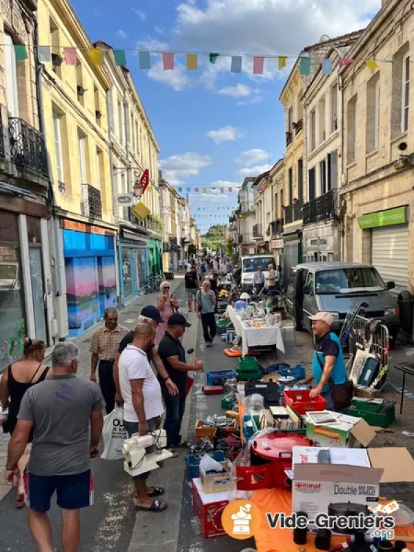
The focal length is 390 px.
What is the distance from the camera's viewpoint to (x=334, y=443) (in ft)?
11.3

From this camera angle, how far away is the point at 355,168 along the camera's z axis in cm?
1389

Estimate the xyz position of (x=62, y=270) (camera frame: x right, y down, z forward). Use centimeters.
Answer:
(-396, -16, 1061)

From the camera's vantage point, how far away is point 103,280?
15172 millimetres

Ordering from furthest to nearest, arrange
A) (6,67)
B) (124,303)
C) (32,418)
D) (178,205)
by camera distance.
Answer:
(178,205), (124,303), (6,67), (32,418)

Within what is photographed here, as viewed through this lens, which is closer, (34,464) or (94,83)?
(34,464)

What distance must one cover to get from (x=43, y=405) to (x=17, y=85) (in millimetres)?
8783

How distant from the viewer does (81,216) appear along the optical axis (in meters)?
12.4

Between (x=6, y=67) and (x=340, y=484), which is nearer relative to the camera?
(x=340, y=484)

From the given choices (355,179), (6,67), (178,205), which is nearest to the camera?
(6,67)

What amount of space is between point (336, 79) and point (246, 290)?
32.1 ft

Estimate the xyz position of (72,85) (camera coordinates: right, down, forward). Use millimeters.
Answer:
(-4319, -6109, 12398)

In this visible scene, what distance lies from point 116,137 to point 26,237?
11.8 metres

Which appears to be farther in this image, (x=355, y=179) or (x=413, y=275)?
(x=355, y=179)

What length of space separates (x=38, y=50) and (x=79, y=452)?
8.54 m

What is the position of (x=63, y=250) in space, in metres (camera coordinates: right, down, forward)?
(-3.95, -0.69, 10.64)

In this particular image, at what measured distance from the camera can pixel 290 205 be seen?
23.8m

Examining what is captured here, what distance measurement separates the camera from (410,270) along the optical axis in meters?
9.84

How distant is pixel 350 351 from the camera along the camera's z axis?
7910 mm

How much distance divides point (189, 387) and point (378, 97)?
470 inches

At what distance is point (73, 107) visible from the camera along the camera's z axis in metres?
12.2

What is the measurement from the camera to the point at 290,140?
2403cm

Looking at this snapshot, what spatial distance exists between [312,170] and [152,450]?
18.4 meters
